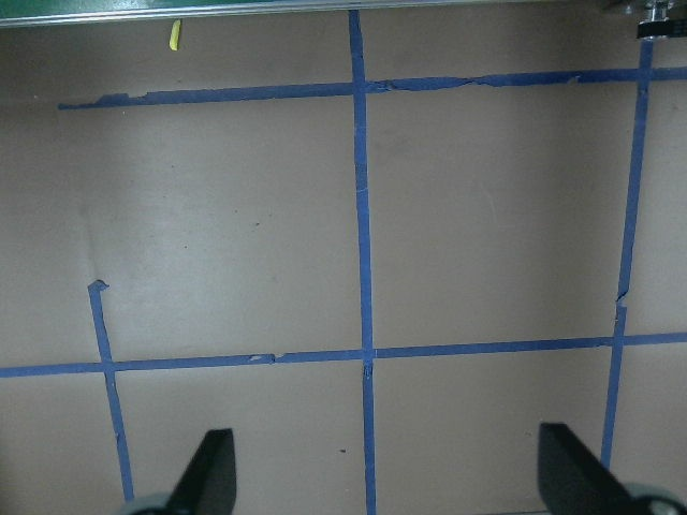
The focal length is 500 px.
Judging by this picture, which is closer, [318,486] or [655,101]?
[655,101]

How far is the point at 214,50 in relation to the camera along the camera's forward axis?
0.417 meters

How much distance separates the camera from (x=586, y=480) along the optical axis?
4.51 inches

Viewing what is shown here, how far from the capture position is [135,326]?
0.480 m

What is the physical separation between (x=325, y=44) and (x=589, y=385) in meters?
0.416

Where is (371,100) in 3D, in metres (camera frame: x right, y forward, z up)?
(0.021, 0.429, 0.135)

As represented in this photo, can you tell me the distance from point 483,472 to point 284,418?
0.719 ft

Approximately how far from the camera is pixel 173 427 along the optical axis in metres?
0.508

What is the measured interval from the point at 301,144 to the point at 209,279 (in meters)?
0.153

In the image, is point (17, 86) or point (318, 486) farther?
point (318, 486)

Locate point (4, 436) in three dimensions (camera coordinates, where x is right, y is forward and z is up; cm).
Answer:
(-35.3, 50.8, -18.5)

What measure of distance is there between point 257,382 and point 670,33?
46.0cm

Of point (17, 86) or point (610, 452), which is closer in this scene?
point (17, 86)

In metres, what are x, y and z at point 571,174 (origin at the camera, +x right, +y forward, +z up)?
(0.202, 0.448, 0.075)

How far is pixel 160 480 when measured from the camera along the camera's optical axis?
0.524m

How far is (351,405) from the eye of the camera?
50.4 cm

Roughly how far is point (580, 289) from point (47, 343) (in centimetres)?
51.9

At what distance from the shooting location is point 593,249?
1.532 ft

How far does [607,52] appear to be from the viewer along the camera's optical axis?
1.385 feet

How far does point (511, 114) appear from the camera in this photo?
43.4 cm

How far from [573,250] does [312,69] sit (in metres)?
0.290
